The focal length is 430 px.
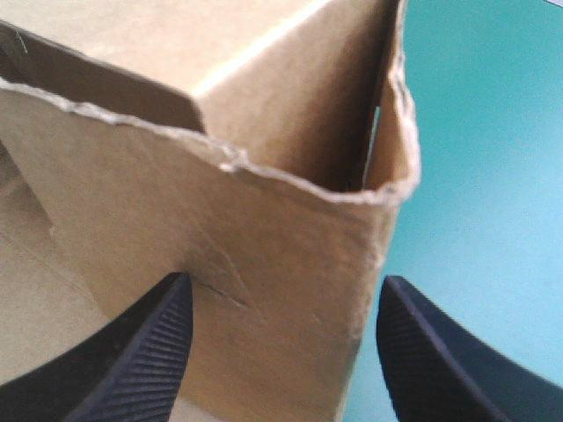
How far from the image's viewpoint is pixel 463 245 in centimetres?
26.6

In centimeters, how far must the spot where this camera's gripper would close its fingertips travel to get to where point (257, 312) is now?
0.8

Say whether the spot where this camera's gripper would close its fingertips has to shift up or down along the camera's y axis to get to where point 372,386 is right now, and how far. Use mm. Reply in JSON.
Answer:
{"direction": "down", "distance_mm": 70}

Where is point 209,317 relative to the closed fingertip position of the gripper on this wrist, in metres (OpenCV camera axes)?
(-0.024, 0.008, 0.017)

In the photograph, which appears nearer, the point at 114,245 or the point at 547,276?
the point at 114,245

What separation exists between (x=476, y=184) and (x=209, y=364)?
21.0 centimetres

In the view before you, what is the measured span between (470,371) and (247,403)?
0.410ft

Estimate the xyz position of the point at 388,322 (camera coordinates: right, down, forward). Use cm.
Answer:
(2.7, 3.3, 11.1)

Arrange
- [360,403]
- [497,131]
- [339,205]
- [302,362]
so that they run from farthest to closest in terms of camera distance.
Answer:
[497,131]
[360,403]
[302,362]
[339,205]

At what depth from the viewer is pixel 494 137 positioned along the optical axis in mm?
309

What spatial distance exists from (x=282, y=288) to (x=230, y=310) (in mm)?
30

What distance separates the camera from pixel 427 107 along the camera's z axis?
1.082 ft

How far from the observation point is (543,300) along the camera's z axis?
243 millimetres

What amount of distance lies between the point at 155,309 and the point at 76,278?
20.5 centimetres

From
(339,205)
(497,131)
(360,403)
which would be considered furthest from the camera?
(497,131)

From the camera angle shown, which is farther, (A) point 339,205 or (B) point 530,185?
(B) point 530,185

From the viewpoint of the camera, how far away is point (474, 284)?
252 millimetres

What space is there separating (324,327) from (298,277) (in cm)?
1.8

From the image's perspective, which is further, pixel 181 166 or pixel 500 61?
pixel 500 61

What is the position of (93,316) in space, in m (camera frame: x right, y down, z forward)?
(-0.110, 0.075, 0.258)

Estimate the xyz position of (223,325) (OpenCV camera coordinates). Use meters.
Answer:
(-0.018, 0.043, 0.138)

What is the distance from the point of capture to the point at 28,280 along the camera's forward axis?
0.274m

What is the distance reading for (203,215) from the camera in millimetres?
101

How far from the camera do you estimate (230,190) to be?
8.9 centimetres

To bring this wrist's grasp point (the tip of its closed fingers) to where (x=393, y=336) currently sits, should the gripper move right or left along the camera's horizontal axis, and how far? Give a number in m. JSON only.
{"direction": "right", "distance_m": 0.026}

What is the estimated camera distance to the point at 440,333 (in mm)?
88

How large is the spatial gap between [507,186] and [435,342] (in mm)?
235
